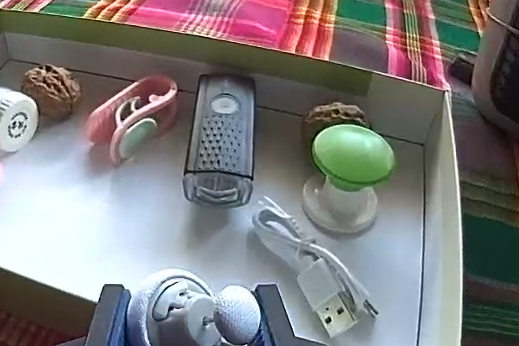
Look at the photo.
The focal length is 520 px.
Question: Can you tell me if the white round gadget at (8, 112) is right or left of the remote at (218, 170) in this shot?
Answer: left

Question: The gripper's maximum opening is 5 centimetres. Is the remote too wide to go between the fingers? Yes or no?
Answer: no

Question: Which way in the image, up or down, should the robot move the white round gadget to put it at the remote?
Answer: down

